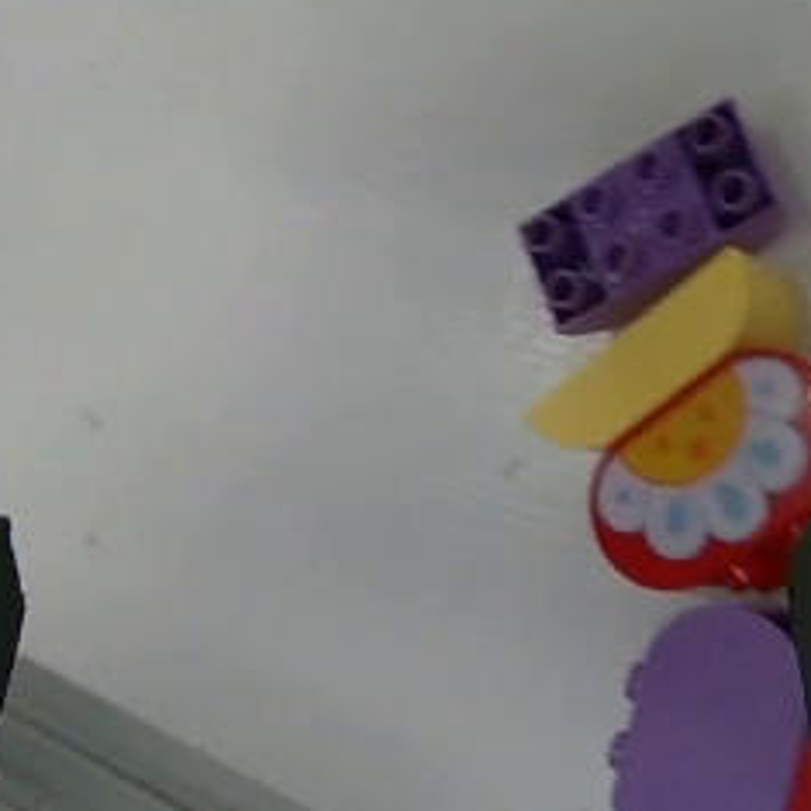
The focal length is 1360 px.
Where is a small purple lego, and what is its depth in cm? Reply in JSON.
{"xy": [691, 194], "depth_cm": 31.9}
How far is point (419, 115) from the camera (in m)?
0.391
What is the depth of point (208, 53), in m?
0.444
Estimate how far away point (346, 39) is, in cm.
41.1
